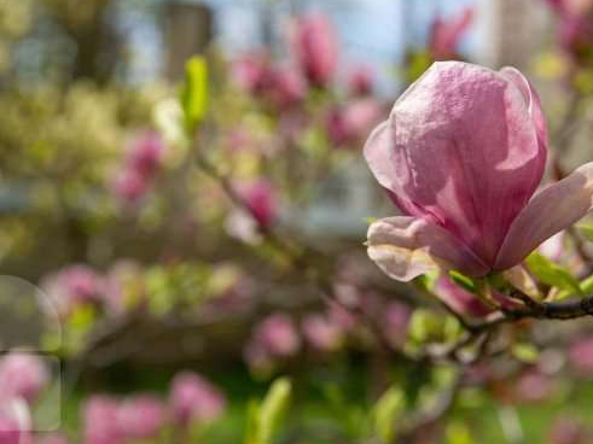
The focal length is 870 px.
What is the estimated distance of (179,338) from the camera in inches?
187

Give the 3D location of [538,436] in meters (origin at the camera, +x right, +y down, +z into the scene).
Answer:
(0.91, 0.81, 3.25)

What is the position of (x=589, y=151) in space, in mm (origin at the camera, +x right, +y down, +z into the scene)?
(680, -164, 2003)

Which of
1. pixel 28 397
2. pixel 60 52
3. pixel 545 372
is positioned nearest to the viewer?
pixel 28 397

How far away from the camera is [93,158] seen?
9.36 ft

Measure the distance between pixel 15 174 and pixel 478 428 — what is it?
90.8 inches

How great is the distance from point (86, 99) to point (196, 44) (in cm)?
90

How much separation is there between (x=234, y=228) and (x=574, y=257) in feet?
1.59

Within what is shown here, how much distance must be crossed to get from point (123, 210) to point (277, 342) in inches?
16.5

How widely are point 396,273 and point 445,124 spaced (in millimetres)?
66

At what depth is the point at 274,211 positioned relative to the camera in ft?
3.45

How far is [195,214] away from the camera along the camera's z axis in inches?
105

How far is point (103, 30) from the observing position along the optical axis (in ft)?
26.1

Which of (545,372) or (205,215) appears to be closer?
(545,372)

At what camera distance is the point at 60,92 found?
3.37 metres

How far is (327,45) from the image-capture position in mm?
1011

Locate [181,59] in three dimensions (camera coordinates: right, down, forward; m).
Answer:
(-0.52, -0.73, 3.90)

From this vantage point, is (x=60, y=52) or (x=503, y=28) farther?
(x=60, y=52)

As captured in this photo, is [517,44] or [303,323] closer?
[303,323]

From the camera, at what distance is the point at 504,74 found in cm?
32

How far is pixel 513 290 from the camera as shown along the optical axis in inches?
14.2

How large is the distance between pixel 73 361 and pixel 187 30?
8.95ft

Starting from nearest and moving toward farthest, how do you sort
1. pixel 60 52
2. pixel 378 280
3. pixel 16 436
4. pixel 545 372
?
pixel 16 436 → pixel 545 372 → pixel 378 280 → pixel 60 52
